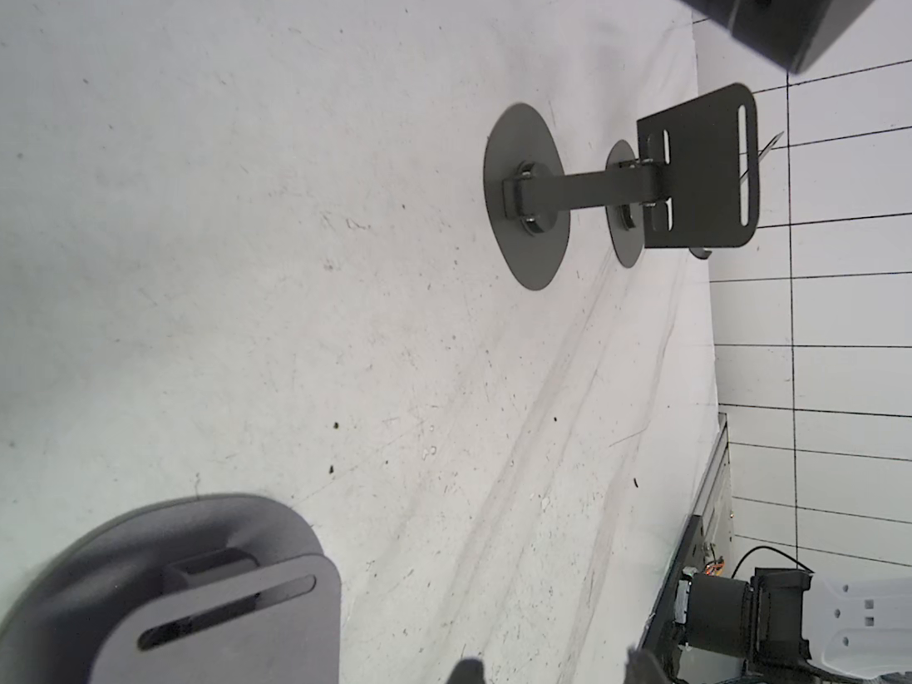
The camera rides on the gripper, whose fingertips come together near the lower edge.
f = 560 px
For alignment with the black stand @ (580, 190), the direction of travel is right.
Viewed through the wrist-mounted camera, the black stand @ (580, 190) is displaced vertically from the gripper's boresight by 1.4 in up.
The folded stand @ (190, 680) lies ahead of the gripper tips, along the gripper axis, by 0.7 in.
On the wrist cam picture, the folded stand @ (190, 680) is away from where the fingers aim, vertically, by 1.0 in down.
